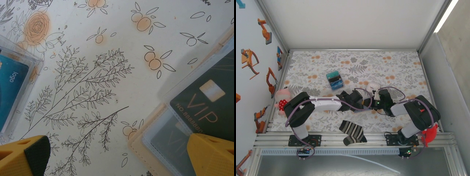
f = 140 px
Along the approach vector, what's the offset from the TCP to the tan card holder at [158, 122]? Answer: That'd be 18 mm.
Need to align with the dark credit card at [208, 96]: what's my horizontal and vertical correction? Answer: 57 mm to the right and 28 mm up, roughly.
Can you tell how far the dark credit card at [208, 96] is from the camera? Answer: Approximately 90 mm.
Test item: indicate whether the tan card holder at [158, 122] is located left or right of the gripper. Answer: Should be right.
